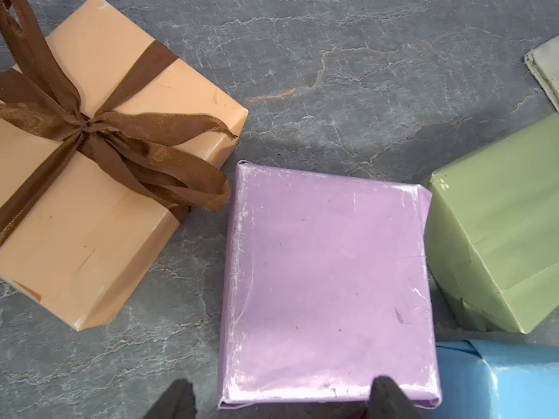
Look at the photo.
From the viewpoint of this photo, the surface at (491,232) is 245 millimeters away.
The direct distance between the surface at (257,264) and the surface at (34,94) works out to 165 millimeters.
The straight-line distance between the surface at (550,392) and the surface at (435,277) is 107 millimeters.
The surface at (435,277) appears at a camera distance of 285 millimeters.
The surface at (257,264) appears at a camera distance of 180 millimeters.
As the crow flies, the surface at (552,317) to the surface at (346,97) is 303 millimeters.
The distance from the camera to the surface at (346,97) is 328 millimeters.
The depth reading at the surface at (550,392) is 201 millimeters.
